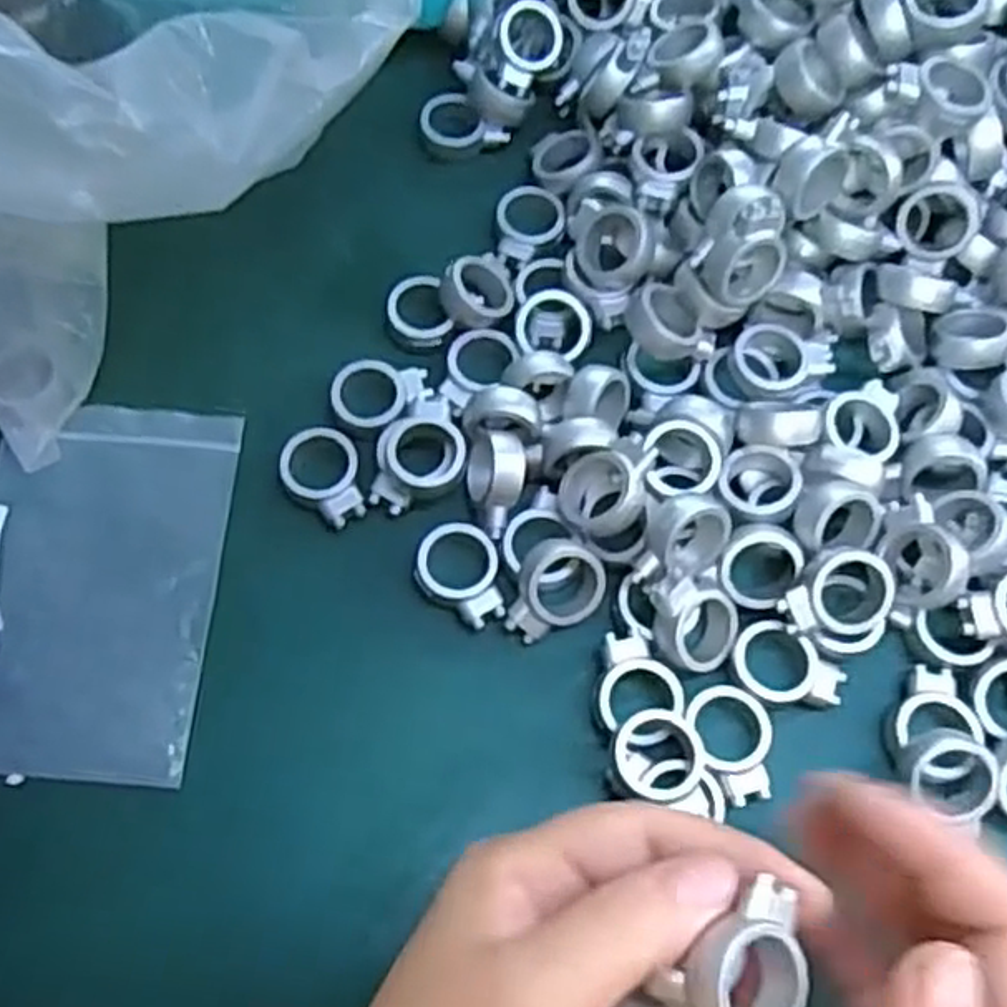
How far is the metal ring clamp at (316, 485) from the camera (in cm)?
33.7
